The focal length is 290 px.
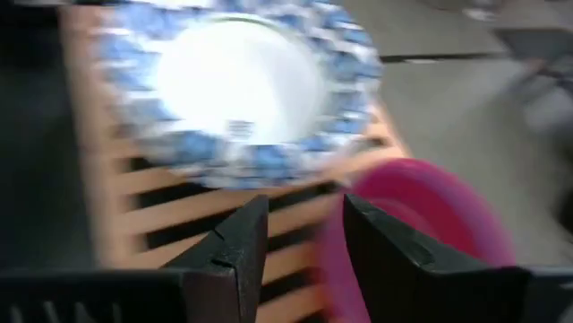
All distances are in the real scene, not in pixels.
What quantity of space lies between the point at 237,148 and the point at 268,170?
0.020 metres

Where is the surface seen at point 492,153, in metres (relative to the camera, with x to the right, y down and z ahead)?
(1.280, -0.057, 1.781)

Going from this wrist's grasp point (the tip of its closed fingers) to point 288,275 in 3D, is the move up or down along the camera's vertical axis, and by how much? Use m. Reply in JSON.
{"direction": "down", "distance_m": 0.053}

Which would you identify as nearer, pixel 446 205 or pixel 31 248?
pixel 446 205

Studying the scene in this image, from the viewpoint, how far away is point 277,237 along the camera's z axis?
19.8 centimetres

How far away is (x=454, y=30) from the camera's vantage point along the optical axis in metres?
2.282

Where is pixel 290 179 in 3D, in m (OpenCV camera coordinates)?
(0.003, 0.009, 0.165)

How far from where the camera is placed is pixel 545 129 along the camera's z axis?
6.751 feet

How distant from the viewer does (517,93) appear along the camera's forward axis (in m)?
2.156

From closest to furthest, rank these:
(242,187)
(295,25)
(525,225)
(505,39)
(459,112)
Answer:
(242,187), (295,25), (525,225), (459,112), (505,39)

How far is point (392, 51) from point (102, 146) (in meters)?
2.057

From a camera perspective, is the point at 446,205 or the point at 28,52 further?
the point at 28,52

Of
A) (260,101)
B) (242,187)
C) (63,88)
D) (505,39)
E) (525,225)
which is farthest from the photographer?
(505,39)

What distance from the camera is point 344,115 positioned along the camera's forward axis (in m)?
0.182

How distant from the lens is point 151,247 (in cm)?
17.3

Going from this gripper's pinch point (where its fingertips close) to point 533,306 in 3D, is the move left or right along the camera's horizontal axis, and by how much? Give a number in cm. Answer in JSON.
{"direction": "right", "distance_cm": 2.1}

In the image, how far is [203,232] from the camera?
18.6 centimetres

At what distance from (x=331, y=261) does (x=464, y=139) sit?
75.46 inches

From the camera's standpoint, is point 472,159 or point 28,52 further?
point 472,159

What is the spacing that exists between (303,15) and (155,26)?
0.109 metres

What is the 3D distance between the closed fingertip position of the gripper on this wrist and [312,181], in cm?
11.6

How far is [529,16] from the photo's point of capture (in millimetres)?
2818

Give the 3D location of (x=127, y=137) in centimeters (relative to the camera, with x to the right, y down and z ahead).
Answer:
(-10.7, -1.7, 19.9)

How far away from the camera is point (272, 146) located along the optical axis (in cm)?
15.7

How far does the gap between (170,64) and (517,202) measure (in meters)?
2.064

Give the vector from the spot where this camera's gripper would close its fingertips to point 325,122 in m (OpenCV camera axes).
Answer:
(0.016, -0.044, 0.077)

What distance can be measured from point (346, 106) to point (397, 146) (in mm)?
107
